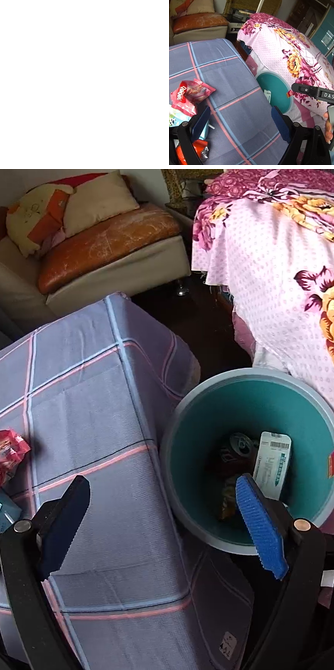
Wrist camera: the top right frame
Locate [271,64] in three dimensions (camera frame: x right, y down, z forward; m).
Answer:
(0.121, -0.104, 0.493)

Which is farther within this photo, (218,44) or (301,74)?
(301,74)

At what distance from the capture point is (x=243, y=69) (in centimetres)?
30.1

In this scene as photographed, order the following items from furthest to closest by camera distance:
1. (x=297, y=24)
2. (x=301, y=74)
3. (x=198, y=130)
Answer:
(x=297, y=24), (x=301, y=74), (x=198, y=130)

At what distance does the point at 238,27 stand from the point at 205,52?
1.181 metres

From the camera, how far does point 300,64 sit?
1.290 feet

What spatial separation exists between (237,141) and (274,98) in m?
0.404

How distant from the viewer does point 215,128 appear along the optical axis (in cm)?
16.8

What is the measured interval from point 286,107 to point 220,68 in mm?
358

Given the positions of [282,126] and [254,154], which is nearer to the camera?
[282,126]

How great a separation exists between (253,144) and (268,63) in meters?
0.431

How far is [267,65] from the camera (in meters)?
0.512

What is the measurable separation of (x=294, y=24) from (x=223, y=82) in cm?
365.5

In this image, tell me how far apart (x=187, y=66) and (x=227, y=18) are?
1345 millimetres

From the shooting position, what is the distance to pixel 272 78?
46.6cm

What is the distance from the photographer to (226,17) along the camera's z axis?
1119mm

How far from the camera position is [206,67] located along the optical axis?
247 millimetres

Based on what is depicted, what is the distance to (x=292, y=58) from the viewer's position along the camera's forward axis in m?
0.406

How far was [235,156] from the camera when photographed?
0.473ft

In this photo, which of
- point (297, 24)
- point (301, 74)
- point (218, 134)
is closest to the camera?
point (218, 134)

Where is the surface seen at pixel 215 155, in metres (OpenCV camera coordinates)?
(-0.077, 0.170, 0.128)

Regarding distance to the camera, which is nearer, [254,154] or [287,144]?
[254,154]

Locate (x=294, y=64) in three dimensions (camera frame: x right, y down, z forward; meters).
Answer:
(0.230, -0.097, 0.400)
